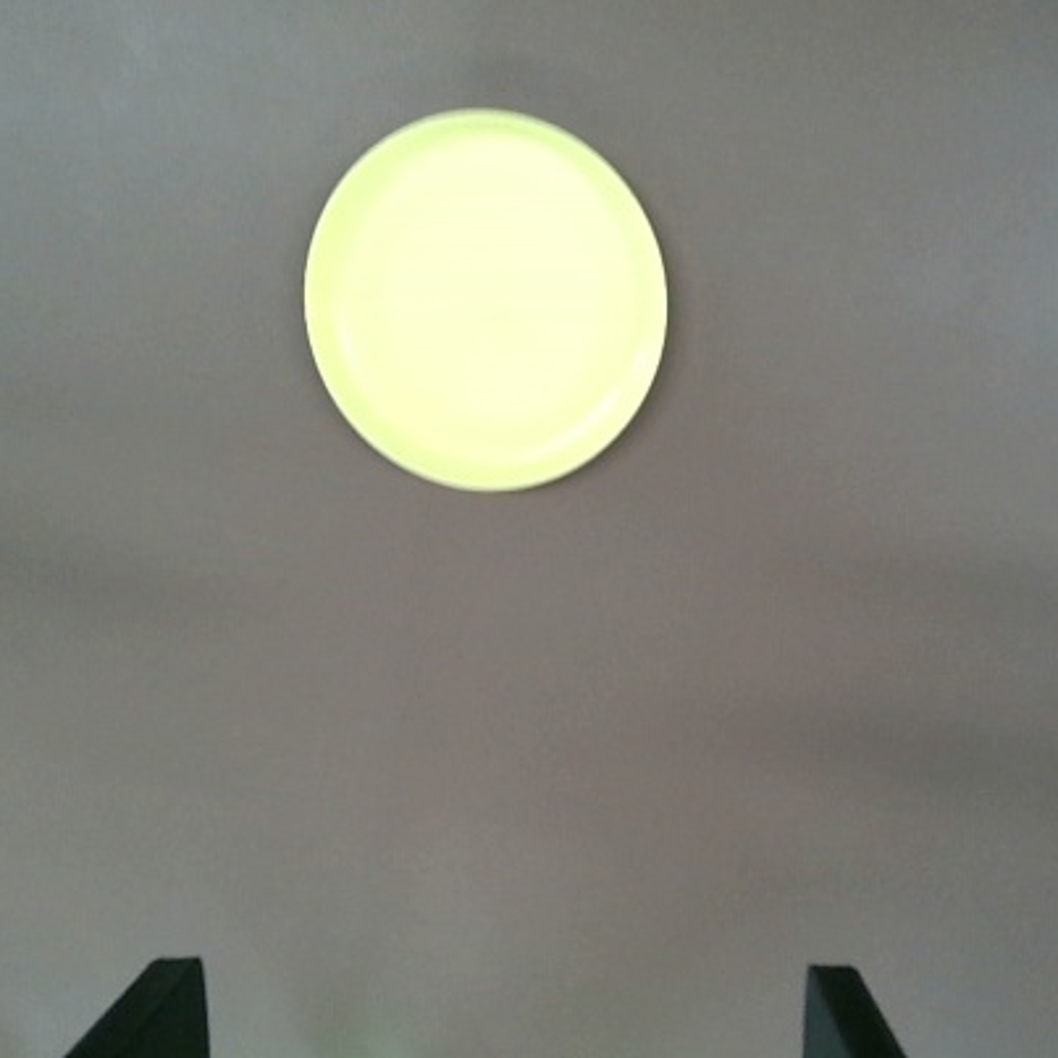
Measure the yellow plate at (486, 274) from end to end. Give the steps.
Real size ≈ 18.8 cm
Opposite edges: (485, 111), (485, 489)
Size in pixels = 489 - 111 = 378 px
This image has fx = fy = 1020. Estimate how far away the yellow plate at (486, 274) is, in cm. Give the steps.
Depth = focal length × real size / size in pixels = 1020 × 18.8 / 378 = 50.7 cm
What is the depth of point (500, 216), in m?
0.516
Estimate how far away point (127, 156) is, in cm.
51.5
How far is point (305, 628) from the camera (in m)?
0.596
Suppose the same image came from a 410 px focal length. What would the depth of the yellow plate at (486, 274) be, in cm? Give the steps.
Depth = focal length × real size / size in pixels = 410 × 18.8 / 378 = 20.4 cm
